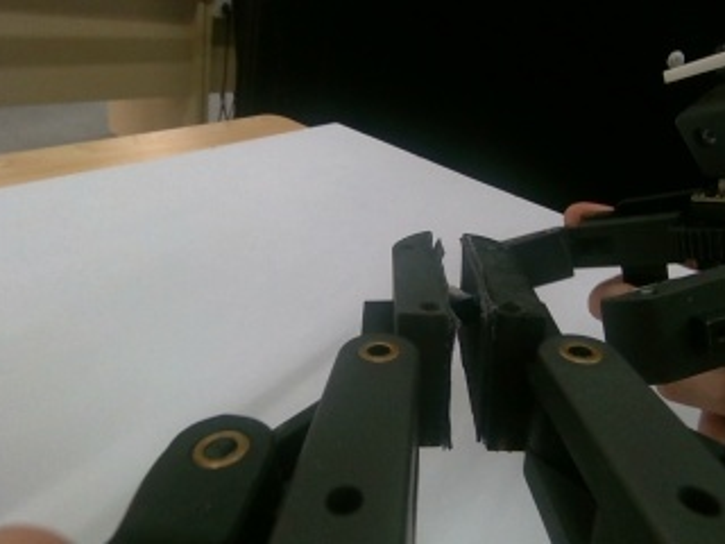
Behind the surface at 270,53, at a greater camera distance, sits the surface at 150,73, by 293 mm.
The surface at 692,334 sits 112 mm from the camera.
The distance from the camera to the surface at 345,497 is 51 mm.
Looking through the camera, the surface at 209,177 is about 425 mm away.
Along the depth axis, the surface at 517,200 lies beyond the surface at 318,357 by 245 mm.
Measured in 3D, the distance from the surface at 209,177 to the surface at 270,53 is 1136 mm.
